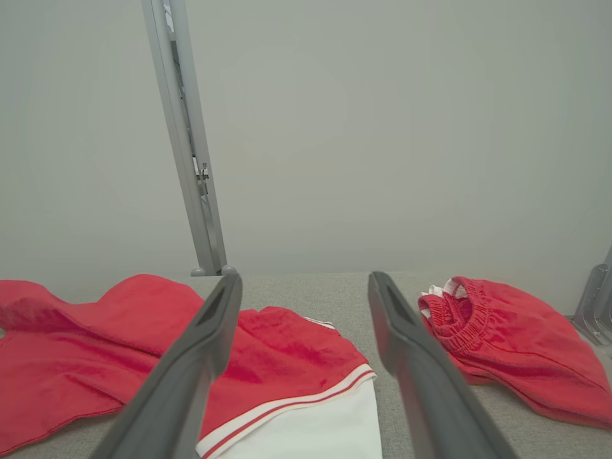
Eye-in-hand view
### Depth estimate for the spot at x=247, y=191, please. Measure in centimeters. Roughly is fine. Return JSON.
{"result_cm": 74}

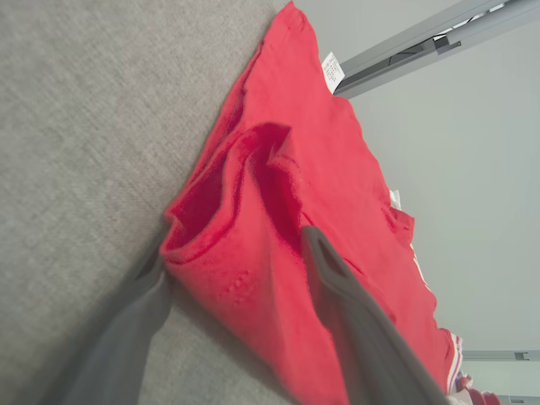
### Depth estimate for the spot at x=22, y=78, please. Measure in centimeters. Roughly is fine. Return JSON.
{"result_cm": 7}

